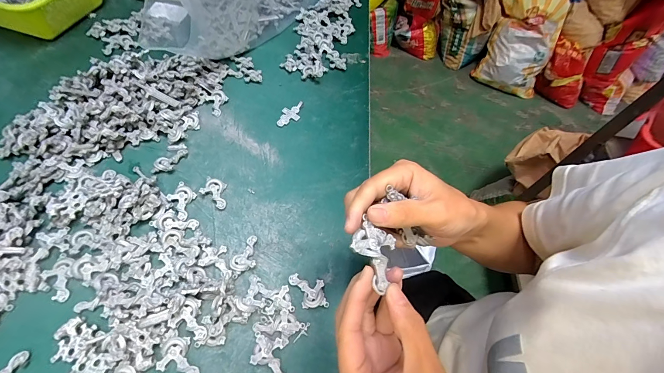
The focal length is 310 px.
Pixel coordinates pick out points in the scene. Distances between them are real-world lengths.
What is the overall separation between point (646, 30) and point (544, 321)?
2.08m

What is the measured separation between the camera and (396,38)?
1893mm

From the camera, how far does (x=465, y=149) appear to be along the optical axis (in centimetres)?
148.6

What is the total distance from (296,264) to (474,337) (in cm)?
22.1

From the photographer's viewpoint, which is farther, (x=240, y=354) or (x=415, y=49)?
(x=415, y=49)

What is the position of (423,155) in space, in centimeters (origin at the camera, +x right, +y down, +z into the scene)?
(42.9, -14.7, 144.3)

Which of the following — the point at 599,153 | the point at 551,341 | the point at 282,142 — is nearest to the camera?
the point at 551,341

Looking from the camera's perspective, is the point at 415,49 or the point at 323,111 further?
the point at 415,49

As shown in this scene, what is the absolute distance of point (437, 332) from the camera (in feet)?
1.34

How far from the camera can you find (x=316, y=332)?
324 millimetres

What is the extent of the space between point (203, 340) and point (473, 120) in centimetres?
164.7

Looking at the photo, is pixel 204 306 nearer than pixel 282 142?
Yes

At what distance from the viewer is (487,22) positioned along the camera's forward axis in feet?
5.61

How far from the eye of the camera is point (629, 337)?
0.598 ft

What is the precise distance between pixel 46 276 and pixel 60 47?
1.429 feet

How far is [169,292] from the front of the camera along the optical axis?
1.049ft

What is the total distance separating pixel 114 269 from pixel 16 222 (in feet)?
0.40

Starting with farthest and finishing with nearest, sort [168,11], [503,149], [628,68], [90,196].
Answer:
[628,68], [503,149], [168,11], [90,196]

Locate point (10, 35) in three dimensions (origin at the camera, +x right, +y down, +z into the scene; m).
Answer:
(-0.558, -0.261, 0.533)

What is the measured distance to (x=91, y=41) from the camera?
21.48 inches

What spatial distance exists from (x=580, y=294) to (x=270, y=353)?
265 mm

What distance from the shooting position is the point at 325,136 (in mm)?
471

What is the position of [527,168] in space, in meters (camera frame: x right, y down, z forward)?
(0.645, -0.058, 1.012)
